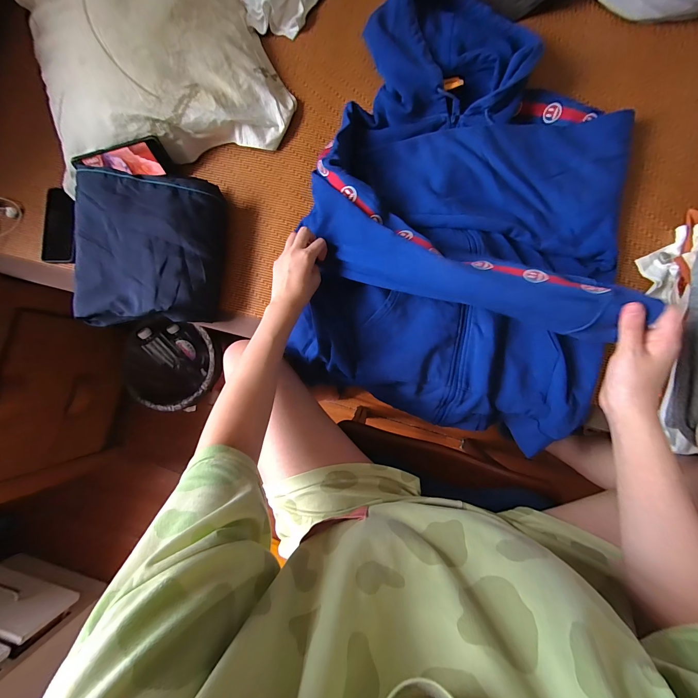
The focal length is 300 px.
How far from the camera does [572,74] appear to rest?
1.751 ft

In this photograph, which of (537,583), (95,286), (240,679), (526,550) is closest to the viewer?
(240,679)

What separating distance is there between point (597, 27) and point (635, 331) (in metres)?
0.606

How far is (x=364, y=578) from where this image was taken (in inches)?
9.57

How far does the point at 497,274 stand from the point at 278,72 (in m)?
0.589

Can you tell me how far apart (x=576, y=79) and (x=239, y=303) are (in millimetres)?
723

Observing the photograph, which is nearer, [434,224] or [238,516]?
[238,516]

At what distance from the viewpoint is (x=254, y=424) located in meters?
0.386

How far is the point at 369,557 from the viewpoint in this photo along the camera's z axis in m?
0.263

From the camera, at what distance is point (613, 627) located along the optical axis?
20.7cm

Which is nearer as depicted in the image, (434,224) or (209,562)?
(209,562)

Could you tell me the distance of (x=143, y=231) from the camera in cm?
49.5

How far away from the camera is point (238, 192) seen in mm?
592

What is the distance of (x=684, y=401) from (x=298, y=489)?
0.547 m

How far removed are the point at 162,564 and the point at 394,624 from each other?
0.171 metres

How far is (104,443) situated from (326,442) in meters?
0.869

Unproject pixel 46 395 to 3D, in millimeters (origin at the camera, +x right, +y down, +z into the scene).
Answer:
(-739, 113, 739)

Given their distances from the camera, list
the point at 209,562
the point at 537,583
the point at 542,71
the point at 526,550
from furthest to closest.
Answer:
the point at 542,71 → the point at 526,550 → the point at 537,583 → the point at 209,562

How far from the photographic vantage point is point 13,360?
661 mm

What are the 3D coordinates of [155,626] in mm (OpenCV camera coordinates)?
(-106, 152, 166)

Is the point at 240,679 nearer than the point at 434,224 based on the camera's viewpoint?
Yes

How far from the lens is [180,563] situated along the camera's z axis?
7.68 inches

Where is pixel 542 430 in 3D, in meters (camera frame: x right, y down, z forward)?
(0.326, 0.137, 0.510)
